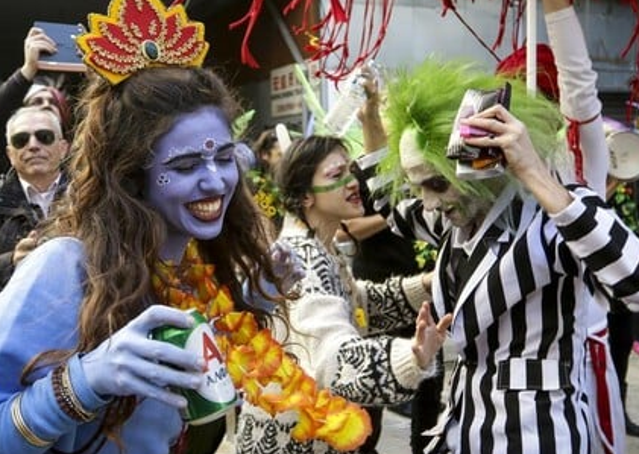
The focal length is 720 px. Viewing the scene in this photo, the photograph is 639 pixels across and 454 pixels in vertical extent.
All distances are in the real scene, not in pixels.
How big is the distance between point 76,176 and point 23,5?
11.0 metres

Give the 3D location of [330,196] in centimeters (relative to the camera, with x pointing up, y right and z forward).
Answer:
(11, 4, 251)

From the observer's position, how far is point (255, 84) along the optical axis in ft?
34.3

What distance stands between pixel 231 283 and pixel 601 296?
1.00 meters

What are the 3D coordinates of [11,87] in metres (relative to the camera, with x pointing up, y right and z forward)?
(0.58, -1.28, 2.98)

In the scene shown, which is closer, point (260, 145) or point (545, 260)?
point (545, 260)

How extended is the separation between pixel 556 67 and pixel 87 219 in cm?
147

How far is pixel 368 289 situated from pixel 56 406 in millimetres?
1485

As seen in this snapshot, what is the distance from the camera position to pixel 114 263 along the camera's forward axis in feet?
4.25

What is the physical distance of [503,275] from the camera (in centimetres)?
179

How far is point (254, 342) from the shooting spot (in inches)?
62.2

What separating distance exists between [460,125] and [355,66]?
0.65 meters

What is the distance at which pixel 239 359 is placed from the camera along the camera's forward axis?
1513 millimetres

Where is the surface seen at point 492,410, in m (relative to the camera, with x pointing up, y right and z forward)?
(-0.47, 0.44, 1.85)

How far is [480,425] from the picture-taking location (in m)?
1.85

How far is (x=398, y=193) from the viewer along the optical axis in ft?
7.84

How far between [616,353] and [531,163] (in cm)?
291

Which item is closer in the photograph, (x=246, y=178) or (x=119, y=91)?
(x=119, y=91)

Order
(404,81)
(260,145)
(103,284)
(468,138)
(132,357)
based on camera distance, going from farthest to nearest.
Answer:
1. (260,145)
2. (404,81)
3. (468,138)
4. (103,284)
5. (132,357)

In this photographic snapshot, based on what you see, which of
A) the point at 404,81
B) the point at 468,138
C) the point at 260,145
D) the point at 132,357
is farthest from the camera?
the point at 260,145

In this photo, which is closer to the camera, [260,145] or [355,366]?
[355,366]

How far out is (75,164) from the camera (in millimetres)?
1456

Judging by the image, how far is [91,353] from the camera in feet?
3.68
